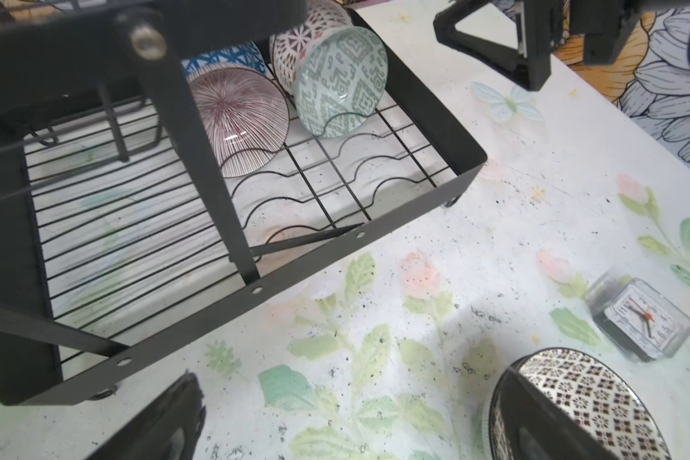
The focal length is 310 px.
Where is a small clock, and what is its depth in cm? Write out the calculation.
Pixel: (642, 321)
Edges: (621, 346), (662, 295)
Span in pixels = √((662 − 621)² + (346 − 295)²) = 65 px
Physical span ≈ 6.3 cm
Depth = focal length × physical span / span in pixels = 310 × 6.3 / 65 = 30.0 cm
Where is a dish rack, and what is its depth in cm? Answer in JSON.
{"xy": [135, 247], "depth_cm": 29.5}
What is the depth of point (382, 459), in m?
0.246
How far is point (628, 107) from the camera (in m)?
0.536
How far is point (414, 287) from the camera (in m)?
0.315
